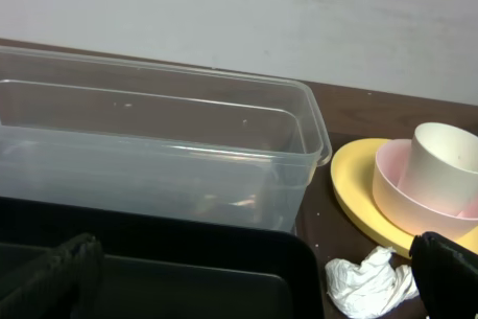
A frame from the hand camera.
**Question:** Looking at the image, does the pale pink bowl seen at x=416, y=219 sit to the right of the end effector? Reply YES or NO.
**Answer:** YES.

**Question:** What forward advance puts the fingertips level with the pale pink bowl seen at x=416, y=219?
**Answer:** 17.0 cm.

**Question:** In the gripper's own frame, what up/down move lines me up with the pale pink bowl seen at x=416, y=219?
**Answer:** Down by 13.4 cm.

